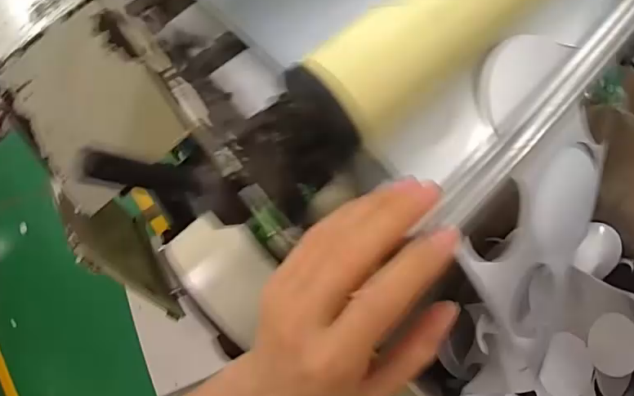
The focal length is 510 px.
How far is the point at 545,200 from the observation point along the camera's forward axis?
1.565 ft

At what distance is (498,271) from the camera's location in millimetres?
451

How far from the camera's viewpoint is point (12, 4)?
0.44 metres

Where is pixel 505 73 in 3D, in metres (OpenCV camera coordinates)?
(0.167, -0.109, 0.415)

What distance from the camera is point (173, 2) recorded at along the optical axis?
2.078ft

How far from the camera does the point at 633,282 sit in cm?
84.4

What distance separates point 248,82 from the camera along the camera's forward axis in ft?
1.53

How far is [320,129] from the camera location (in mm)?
359

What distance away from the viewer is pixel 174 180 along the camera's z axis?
0.34m

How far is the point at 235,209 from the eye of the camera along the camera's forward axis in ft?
1.18
